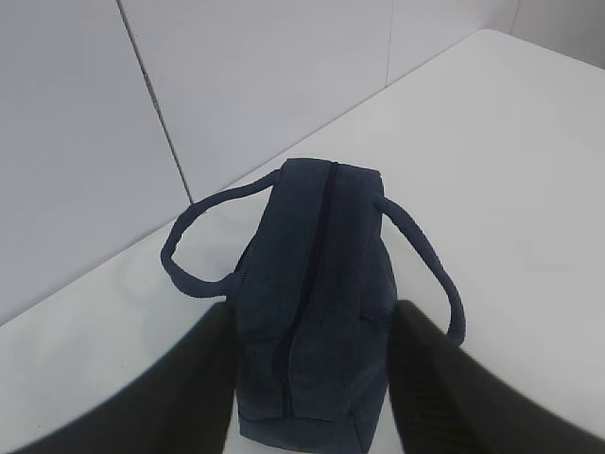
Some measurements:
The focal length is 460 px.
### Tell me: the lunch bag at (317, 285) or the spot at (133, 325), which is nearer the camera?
Closer: the lunch bag at (317, 285)

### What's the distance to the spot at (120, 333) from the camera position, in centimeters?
It's about 50.8 centimeters away.

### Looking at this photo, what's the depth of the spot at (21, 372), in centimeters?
Approximately 48.3 centimeters.

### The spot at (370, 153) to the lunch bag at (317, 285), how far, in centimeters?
Best guess: 37.5 centimeters.

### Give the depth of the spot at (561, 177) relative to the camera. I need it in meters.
Approximately 0.638 meters.

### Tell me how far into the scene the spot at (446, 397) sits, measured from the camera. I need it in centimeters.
7.6 centimeters.

